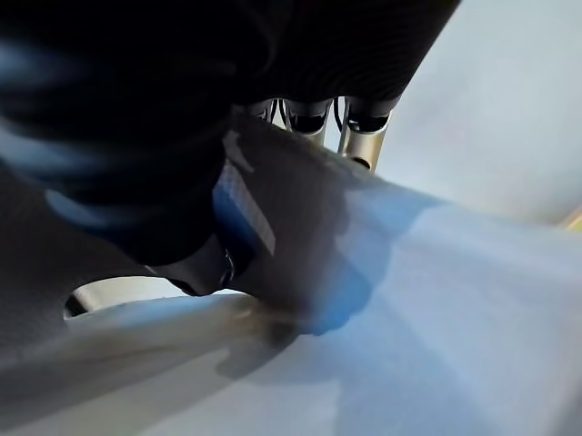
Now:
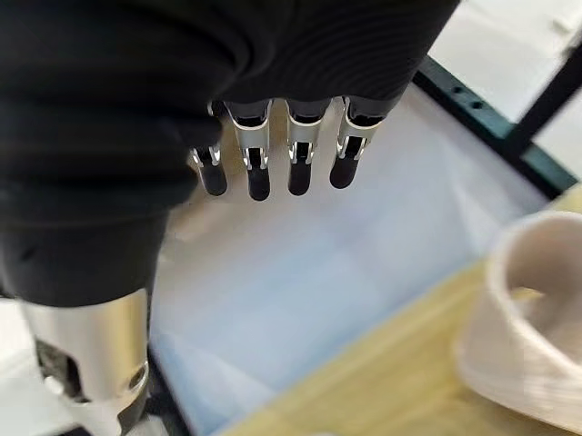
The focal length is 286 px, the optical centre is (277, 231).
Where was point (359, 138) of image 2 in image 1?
on the gripper
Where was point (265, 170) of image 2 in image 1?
moved
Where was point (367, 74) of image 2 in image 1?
on the gripper
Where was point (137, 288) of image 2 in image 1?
on the gripper
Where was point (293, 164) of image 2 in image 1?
moved
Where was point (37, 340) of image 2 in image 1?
on the gripper
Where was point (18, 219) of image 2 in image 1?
on the gripper
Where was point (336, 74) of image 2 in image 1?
on the gripper
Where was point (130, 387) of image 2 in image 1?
on the gripper
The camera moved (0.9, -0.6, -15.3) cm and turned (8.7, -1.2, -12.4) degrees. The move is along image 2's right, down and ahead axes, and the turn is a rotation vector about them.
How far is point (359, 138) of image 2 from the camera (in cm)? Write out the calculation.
Same point in image 1: it moves with the camera, so can't triangulate
Depth by eye: about 14.6 cm
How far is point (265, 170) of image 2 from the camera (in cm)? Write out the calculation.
Same point in image 1: it moved, so can't triangulate
Depth by eye: about 18.5 cm
